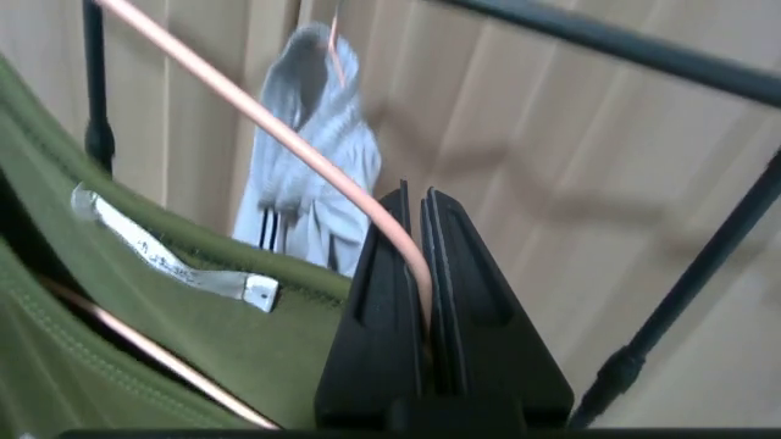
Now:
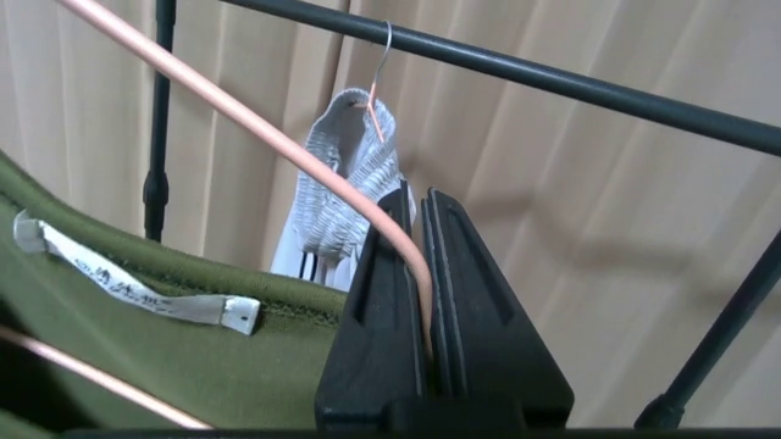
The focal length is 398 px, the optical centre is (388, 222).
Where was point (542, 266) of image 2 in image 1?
[516, 220]
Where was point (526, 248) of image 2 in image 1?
[500, 202]
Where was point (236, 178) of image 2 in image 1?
[195, 130]
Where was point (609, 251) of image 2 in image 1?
[583, 205]
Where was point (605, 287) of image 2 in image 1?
[578, 240]
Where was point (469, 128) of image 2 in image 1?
[443, 75]
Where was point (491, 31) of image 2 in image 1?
out of view
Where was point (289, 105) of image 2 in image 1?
[248, 48]
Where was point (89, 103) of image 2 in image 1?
[20, 43]
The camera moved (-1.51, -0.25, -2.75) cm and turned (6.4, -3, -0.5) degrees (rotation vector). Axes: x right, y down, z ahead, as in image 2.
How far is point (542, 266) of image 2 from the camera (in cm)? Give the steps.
In image 1: (516, 220)
Lens distortion: small
With the camera's turn undone = (516, 220) rotated by (-6.4, 3, 0.5) degrees = (540, 266)
Shift in x = 540 - 542 = -2 px, too small to triangulate
Depth by eye ≈ 73.7 cm
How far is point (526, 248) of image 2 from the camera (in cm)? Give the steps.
In image 1: (500, 202)
Lens distortion: small
With the camera's turn undone = (500, 202) rotated by (-6.4, 3, 0.5) degrees = (523, 248)
Shift in x = 523 - 526 = -3 px, too small to triangulate
Depth by eye ≈ 73.1 cm
